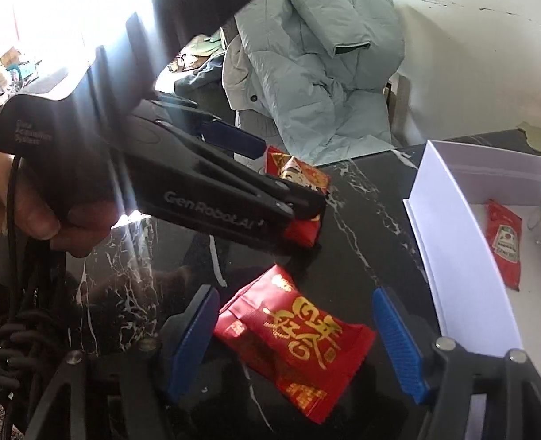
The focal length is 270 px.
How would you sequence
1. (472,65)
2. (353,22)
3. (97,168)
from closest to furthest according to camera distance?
(97,168) < (472,65) < (353,22)

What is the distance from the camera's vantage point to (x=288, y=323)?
0.117 meters

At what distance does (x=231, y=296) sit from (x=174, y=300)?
3.7cm

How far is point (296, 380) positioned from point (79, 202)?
0.381 ft

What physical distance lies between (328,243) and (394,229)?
49mm

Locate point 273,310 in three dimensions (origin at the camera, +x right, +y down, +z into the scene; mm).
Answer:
(1, 42, 122)

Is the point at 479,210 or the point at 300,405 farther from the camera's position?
the point at 479,210

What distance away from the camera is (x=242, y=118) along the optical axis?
2.165 feet

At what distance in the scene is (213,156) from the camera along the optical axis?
0.106m

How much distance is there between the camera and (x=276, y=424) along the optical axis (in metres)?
0.104

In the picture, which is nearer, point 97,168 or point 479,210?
point 97,168

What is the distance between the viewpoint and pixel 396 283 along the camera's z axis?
0.149 m

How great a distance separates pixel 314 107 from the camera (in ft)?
1.938

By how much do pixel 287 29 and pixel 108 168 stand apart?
2.076ft

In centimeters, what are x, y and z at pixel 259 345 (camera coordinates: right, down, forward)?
(-0.6, 6.0, 12.0)

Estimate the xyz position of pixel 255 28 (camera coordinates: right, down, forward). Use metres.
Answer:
(-0.044, -0.421, 0.493)

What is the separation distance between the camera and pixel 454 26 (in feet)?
1.345

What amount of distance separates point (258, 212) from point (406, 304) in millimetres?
104

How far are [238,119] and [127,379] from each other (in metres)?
0.677

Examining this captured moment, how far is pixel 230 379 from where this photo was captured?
122 millimetres

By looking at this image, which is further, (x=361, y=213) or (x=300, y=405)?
(x=361, y=213)

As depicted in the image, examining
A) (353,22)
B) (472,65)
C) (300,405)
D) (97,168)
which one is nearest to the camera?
(97,168)

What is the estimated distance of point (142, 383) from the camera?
0.058 metres
